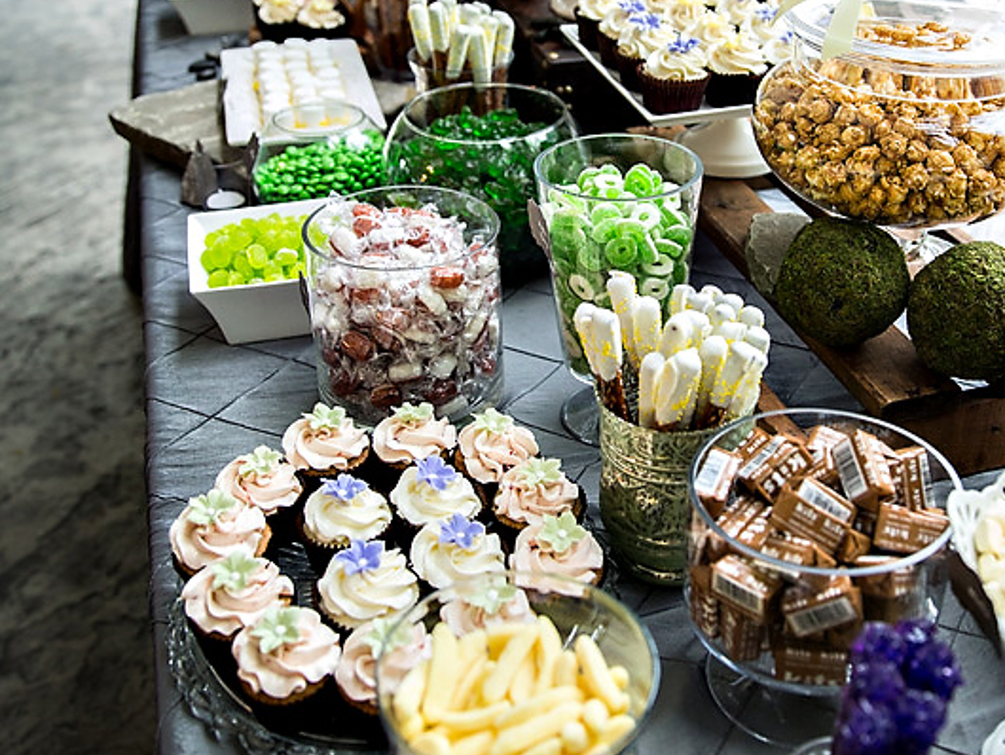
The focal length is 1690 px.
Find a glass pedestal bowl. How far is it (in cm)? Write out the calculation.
Pixel: (789, 596)
Opposite edges: (744, 729), (861, 418)
Size in pixels = sqrt((861 - 744)^2 + (729 - 418)^2) = 332 px
Real size ≈ 18.4 cm
Depth = focal length * real size / size in pixels = 1690 * 18.4 / 332 = 93.7 cm
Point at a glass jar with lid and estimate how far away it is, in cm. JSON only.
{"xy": [916, 71], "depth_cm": 122.8}
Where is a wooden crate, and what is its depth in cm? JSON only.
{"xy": [888, 361], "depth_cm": 122.7}
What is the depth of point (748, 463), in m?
0.989
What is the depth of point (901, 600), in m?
0.914
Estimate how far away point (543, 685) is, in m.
0.863
